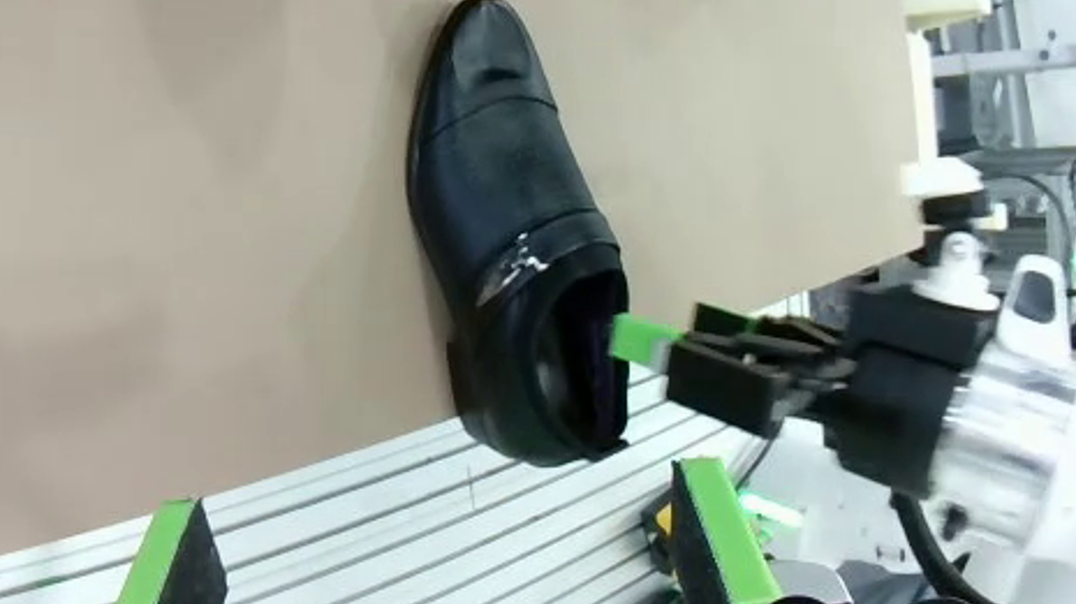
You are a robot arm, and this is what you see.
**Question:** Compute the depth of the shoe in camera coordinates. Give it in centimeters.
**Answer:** 44.3 cm

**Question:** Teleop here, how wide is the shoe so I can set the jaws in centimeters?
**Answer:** 10.2 cm

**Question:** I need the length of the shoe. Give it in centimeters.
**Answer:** 26.7 cm

